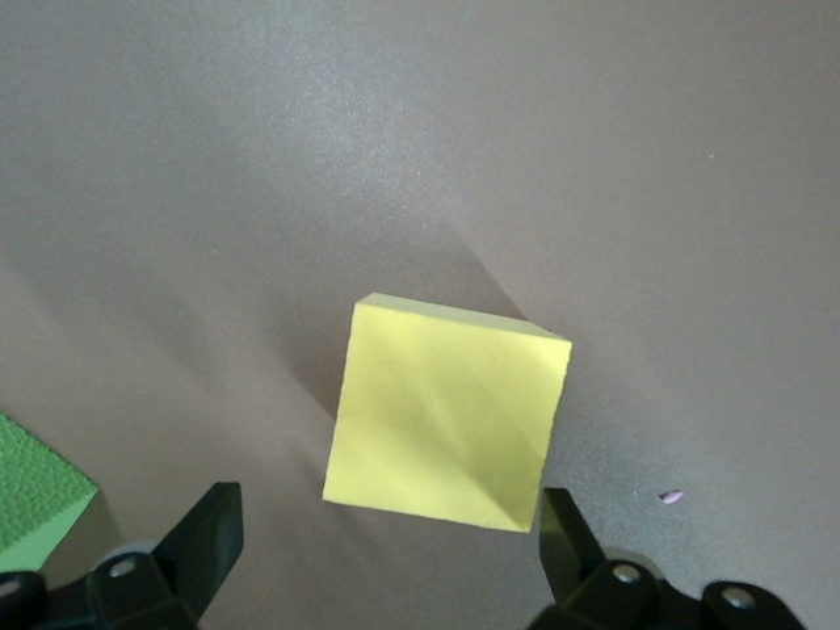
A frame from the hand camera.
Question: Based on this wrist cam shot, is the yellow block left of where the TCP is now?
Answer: no

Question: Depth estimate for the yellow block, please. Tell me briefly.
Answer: The depth is 5.8 inches.

